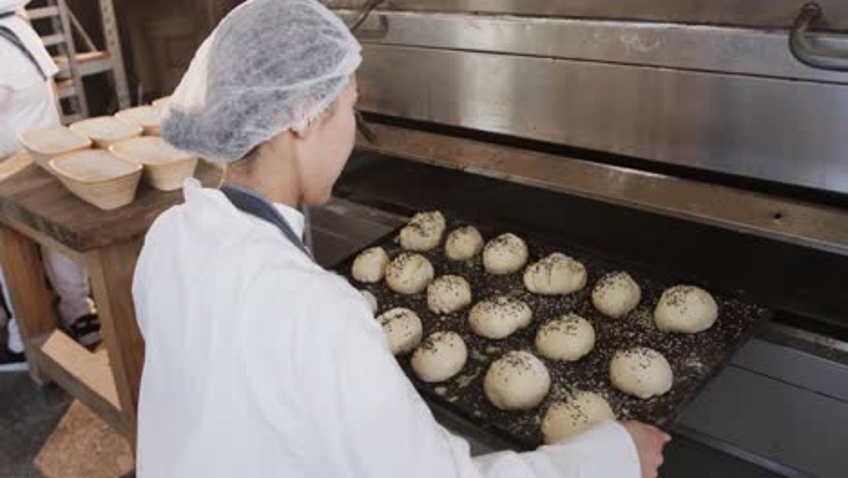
**Question:** I'm wondering how far the unbaked dough roll @ 575,415 is from the dark apron strap @ 261,212.
**Answer:** 0.6 m.

**Question:** Please estimate how far the white coat collar @ 202,192 lies from the baking tray @ 568,373.
**Answer:** 0.7 m.

**Question:** The baking tray @ 568,373 — how long is it?
**Answer:** 0.7 m.

